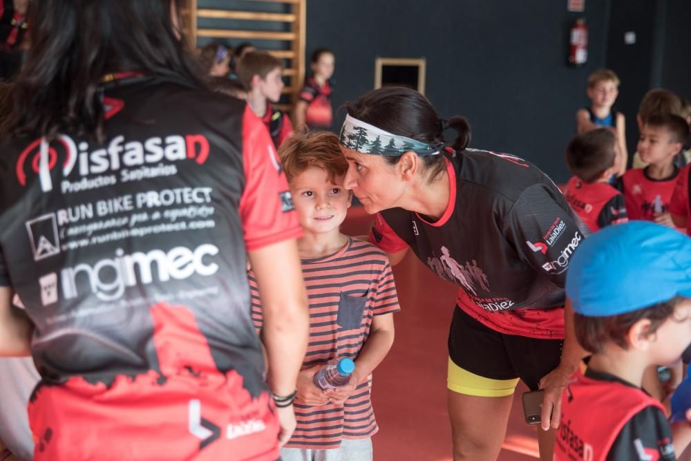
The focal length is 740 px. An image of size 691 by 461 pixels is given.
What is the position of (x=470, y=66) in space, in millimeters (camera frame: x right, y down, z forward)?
(1728, -2278, 10281)

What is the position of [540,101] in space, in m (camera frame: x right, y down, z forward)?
(2.87, -1.89, 10.91)

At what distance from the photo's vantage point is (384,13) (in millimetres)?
9500

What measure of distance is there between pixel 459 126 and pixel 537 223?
0.39 meters

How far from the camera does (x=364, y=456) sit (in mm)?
2154

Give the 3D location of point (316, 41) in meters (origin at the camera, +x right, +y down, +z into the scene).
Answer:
(-0.35, -2.31, 9.09)

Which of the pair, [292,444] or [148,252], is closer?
[148,252]

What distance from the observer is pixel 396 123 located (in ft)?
6.79

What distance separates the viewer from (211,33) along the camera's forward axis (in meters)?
8.15

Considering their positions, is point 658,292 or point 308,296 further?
point 308,296

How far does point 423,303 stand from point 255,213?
4.30 meters

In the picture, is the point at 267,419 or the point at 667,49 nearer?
the point at 267,419

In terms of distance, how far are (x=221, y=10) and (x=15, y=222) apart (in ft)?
24.7

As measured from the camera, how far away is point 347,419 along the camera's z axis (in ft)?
7.01

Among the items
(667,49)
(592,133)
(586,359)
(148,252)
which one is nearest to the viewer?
(148,252)

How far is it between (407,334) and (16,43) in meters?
2.96

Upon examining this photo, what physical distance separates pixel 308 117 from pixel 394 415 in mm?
5388

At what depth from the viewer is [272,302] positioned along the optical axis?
1347mm

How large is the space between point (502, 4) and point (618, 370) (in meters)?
9.59

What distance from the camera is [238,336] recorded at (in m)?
1.30

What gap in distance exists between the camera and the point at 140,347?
4.08ft

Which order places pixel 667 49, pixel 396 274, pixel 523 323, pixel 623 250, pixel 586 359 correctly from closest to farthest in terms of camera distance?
pixel 623 250
pixel 586 359
pixel 523 323
pixel 396 274
pixel 667 49

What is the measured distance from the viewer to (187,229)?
1242 mm
